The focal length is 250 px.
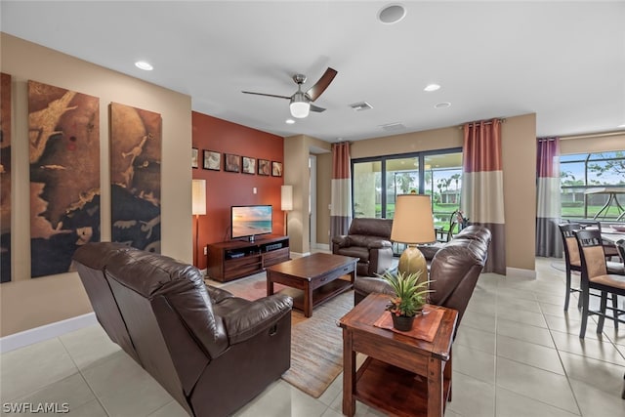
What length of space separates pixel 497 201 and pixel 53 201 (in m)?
6.11

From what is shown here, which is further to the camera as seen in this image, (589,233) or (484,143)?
(484,143)

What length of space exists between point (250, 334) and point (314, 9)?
7.75ft

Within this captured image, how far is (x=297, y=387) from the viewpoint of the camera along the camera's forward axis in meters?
1.83

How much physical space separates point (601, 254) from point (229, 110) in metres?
5.06

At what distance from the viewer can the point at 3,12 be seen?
6.53 feet

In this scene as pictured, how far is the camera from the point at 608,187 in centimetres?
542

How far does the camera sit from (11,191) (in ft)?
7.41

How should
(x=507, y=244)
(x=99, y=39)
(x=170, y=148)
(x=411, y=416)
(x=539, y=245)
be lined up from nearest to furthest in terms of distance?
(x=411, y=416) → (x=99, y=39) → (x=170, y=148) → (x=507, y=244) → (x=539, y=245)

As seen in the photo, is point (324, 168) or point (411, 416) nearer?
point (411, 416)

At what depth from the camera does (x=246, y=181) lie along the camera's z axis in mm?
5113

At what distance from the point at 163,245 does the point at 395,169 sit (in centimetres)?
494

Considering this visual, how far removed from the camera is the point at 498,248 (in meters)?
4.48

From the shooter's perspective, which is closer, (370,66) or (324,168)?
(370,66)

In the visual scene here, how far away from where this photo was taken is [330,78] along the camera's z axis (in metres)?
2.46

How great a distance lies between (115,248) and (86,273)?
14.4 inches

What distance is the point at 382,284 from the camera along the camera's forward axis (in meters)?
2.28

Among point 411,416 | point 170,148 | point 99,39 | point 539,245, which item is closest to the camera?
point 411,416

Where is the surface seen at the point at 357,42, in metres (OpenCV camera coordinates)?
(0.42, -1.53, 2.35)

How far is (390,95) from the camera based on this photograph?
11.7 feet

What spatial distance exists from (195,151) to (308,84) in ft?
7.43

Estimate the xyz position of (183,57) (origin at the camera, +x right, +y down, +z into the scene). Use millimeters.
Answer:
(-1340, -1567, 2635)

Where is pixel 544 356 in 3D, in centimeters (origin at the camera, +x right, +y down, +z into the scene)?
(197, 126, 217)
